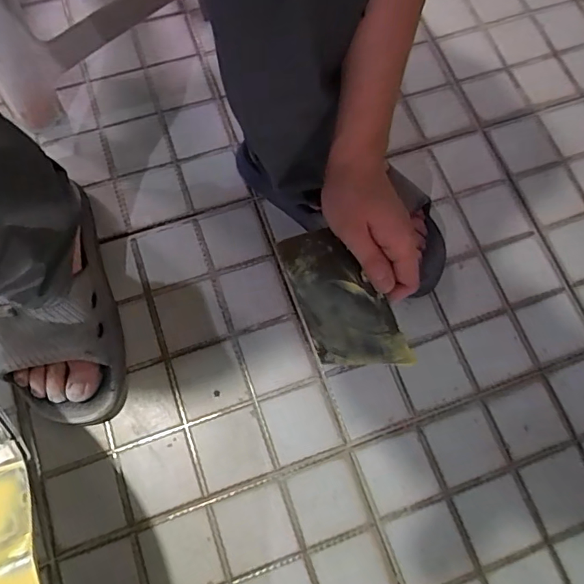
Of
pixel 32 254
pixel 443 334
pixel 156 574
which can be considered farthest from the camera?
pixel 443 334

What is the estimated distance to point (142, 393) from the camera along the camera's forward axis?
1.552ft

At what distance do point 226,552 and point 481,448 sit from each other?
0.917 feet

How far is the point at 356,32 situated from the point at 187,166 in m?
0.273

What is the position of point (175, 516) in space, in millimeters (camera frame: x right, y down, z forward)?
(-114, 219, 441)

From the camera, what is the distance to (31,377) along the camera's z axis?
0.448 meters

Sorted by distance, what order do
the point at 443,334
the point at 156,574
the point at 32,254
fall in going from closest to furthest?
the point at 32,254 → the point at 156,574 → the point at 443,334

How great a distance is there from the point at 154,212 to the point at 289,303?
0.191m

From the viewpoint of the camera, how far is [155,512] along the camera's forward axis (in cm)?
44.2

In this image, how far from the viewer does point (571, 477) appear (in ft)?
1.634

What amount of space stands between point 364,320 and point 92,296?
10.92 inches

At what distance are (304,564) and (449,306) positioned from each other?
310 millimetres

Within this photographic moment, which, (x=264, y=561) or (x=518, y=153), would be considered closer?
(x=264, y=561)

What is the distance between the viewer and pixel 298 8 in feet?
0.886

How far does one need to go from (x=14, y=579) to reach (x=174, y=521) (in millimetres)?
178

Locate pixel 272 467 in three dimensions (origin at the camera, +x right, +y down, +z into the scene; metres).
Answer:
(-0.020, 0.179, 0.462)

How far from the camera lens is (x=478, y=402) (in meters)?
0.502

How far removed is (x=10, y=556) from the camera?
28.3 cm

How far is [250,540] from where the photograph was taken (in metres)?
0.442

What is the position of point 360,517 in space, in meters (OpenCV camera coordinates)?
(0.068, 0.225, 0.454)

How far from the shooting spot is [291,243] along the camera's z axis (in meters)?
0.396

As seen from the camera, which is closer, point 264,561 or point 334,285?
point 334,285

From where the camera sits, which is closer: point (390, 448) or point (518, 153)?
point (390, 448)
